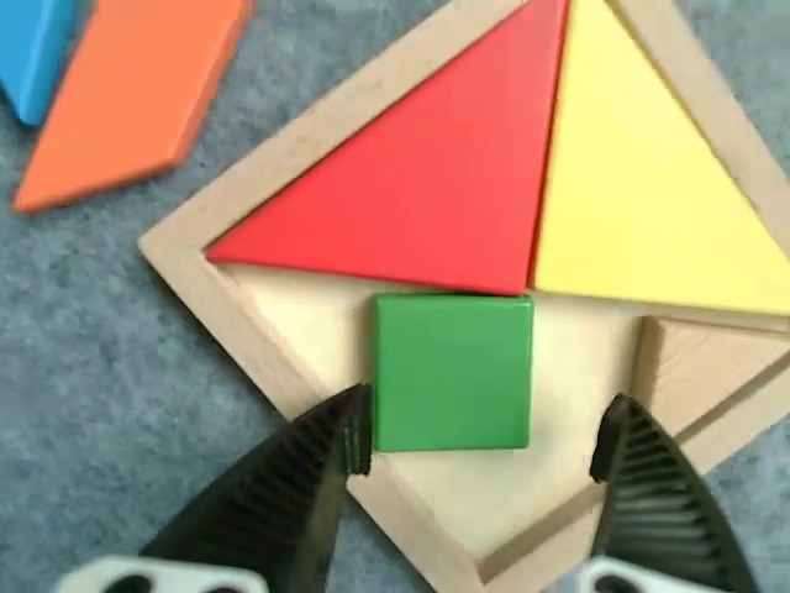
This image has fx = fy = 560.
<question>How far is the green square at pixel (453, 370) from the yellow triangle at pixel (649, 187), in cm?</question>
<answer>6.2</answer>
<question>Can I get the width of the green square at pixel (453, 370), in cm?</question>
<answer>3.7</answer>
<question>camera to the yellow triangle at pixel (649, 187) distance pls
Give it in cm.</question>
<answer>12.9</answer>
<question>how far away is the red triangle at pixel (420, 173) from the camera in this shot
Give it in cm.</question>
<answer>12.4</answer>
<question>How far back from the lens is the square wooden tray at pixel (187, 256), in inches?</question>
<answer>4.8</answer>
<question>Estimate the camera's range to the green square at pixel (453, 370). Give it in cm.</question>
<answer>13.0</answer>
